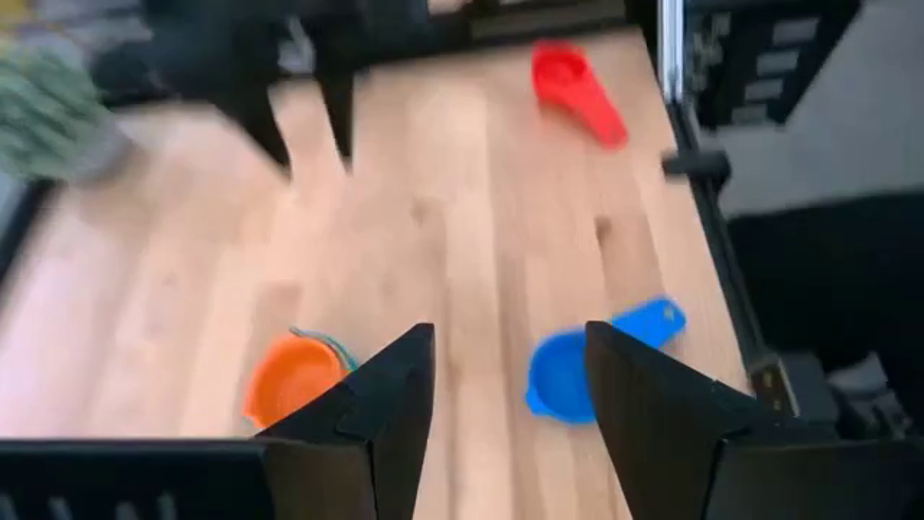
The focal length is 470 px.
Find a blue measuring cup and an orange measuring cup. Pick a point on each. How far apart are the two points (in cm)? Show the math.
Blue measuring cup: pixel (653, 322), depth ≈ 35.3 cm
Orange measuring cup: pixel (299, 370), depth ≈ 35.9 cm
Offset across the image ≈ 27.3 cm
Depth offset = 35.9 − 35.3 = 0.6 cm
Straight-line distance = √(offset across the image² + depth offset²) = √(27.3² + 0.6²) = 27.3 cm
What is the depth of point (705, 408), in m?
0.064
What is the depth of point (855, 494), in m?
0.040
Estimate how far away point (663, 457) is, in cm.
7.0
